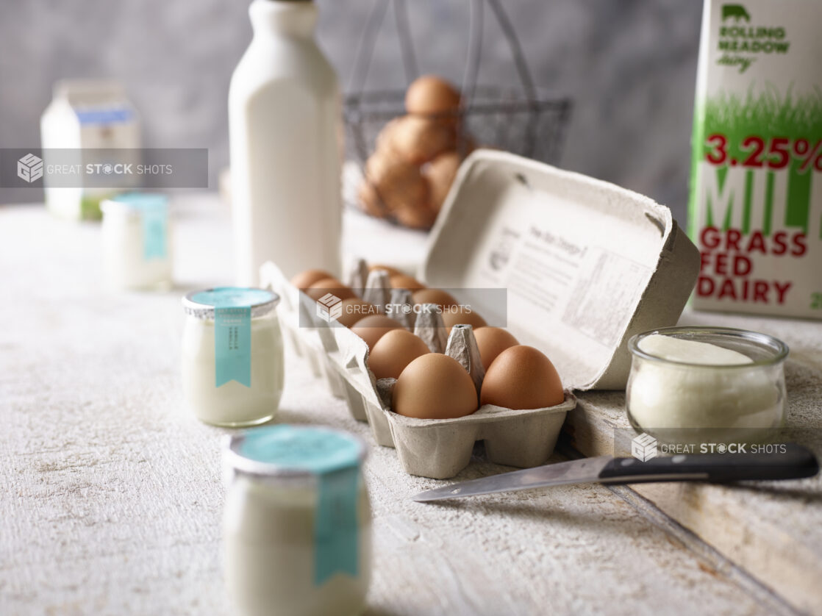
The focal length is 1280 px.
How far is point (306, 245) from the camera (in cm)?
95.9
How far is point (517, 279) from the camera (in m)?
0.91
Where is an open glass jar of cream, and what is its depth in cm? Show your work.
Position in the image: (706, 384)
Edges: (628, 381), (784, 386)
Size in pixels = √((784 − 628)² + (386 − 381)²) = 156 px
Real size ≈ 7.8 cm
Distance = focal length × real size ÷ size in pixels = 1280 × 7.8 ÷ 156 = 64.0 cm
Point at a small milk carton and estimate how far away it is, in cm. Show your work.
Position in the image: (81, 135)
Edges: (67, 217), (99, 81)
Size in pixels = √((99 − 67)² + (217 − 81)²) = 140 px
Real size ≈ 15.4 cm
Distance = focal length × real size ÷ size in pixels = 1280 × 15.4 ÷ 140 = 140.8 cm
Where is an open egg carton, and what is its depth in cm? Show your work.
Position in the image: (550, 308)
Edges: (333, 393), (671, 219)
Size in pixels = √((671 − 333)² + (393 − 219)²) = 380 px
Real size ≈ 24.3 cm
Distance = focal length × real size ÷ size in pixels = 1280 × 24.3 ÷ 380 = 81.9 cm
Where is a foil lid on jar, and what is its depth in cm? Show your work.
Position in the image: (229, 301)
Edges: (182, 303), (279, 299)
Size in pixels = √((279 − 182)² + (303 − 299)²) = 97 px
Real size ≈ 5.7 cm
Distance = focal length × real size ÷ size in pixels = 1280 × 5.7 ÷ 97 = 75.2 cm
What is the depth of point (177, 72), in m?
1.64
